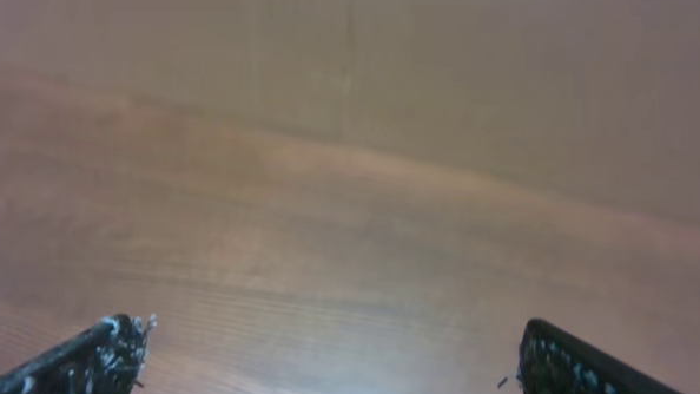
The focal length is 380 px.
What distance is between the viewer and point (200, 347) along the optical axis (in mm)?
403

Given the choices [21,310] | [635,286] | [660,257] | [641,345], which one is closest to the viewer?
[21,310]

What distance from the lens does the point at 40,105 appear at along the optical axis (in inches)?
24.93

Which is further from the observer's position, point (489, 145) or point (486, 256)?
point (489, 145)

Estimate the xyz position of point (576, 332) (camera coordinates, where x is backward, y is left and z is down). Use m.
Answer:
(-0.450, -0.263, 0.157)

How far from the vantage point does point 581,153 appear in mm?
547

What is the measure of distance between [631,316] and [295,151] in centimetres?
49.7

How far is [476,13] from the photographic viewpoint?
0.44 m

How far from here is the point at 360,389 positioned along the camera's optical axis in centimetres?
39.0

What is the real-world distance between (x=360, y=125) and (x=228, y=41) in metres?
0.23

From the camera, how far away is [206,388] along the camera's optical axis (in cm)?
37.9

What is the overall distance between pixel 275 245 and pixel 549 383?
43.2cm

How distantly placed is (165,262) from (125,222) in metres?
0.09

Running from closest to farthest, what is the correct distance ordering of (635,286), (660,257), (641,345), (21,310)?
1. (21,310)
2. (641,345)
3. (635,286)
4. (660,257)

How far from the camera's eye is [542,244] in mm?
527

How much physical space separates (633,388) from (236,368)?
39.8cm

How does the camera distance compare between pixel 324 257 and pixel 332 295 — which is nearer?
pixel 332 295

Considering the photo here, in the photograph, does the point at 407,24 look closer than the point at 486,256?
Yes

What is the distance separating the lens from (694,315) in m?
0.48

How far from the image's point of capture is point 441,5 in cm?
44.4

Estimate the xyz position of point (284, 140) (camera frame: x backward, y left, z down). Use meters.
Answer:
(-0.621, 0.107, -0.091)

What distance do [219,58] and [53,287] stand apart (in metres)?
0.37

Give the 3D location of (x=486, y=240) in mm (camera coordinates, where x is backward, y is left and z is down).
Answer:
(-524, -184, 58)
